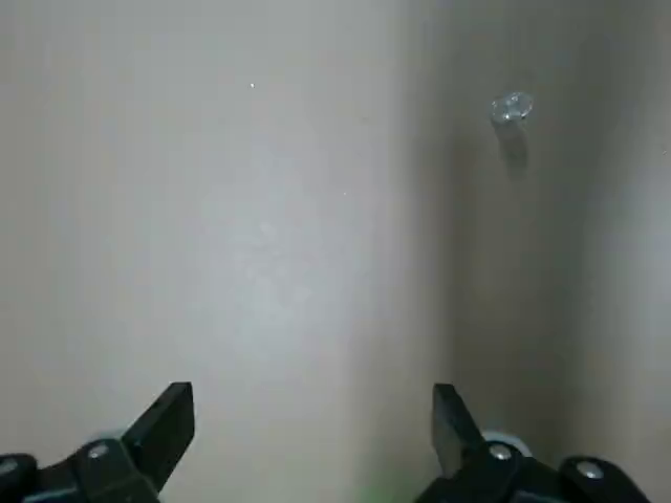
Would the spot at [566, 455] be farther from the viewpoint than the spot at [483, 445]? Return a boolean. Answer: True
Would the spot at [296, 118] be farther from the viewpoint than the spot at [41, 299]? Return a boolean. Answer: False
Need depth of the spot at [190, 181] from the camera. Answer: 534 mm
Not the pixel distance, the real one: how far is the spot at [190, 181] from the spot at [483, 445]? Answer: 513 mm
Measure the spot at [604, 186] to the spot at [464, 170], straight line. Answer: 176 mm
So is the spot at [464, 170] further from the camera than 660 mm, would you say? Return a boolean. Answer: False
Say the depth of the spot at [604, 186]. Answer: 505 mm
